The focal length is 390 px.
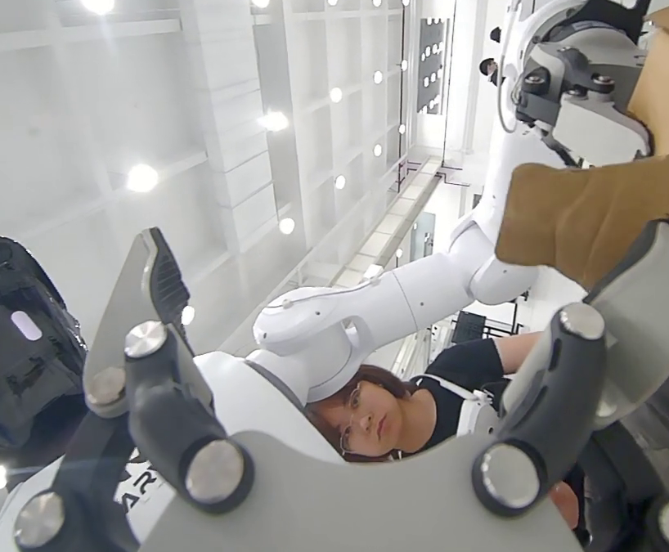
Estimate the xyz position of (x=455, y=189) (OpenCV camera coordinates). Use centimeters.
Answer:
(193.4, -140.0, 624.0)

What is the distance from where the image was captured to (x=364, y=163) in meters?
6.644

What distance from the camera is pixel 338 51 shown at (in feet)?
17.918

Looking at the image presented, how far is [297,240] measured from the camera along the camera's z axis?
5973 mm

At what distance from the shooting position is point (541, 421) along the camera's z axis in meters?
0.064

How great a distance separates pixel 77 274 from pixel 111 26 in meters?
2.508

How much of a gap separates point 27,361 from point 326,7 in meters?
5.926

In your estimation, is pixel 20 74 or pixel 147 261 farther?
pixel 20 74

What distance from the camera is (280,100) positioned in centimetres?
495.9

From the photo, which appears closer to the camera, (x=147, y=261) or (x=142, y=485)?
(x=147, y=261)

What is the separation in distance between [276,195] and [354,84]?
2.252 meters

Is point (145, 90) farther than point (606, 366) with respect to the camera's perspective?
Yes

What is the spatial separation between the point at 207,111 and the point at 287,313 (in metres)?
4.478

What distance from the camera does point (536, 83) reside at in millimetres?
165

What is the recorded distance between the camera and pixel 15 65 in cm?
332.0

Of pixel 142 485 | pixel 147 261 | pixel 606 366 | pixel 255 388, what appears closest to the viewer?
pixel 606 366

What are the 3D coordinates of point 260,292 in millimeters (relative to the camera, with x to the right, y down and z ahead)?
(-1090, 223, 5735)

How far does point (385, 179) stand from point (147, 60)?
14.130 ft

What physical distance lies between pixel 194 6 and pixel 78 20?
42.18 inches

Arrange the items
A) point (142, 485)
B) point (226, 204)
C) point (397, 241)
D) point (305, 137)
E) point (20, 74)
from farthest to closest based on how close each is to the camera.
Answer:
point (397, 241) > point (305, 137) > point (226, 204) > point (20, 74) > point (142, 485)

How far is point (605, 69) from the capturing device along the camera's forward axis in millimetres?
160

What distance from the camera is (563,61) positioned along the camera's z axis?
162 millimetres

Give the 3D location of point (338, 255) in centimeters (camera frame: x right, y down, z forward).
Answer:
(-0.4, -33.4, 668.8)
